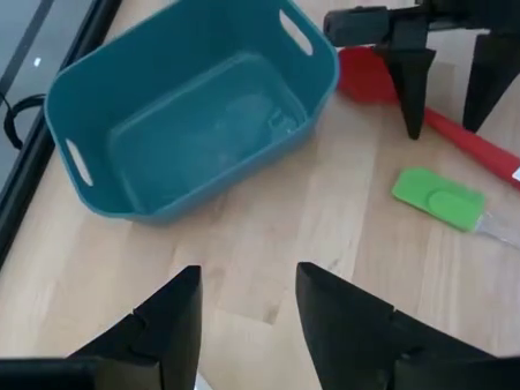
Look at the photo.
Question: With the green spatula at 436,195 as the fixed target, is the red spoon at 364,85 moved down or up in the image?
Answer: down

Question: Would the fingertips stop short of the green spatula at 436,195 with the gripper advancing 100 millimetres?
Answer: yes

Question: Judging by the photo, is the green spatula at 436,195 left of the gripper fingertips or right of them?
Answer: right

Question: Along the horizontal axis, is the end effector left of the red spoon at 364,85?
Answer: yes

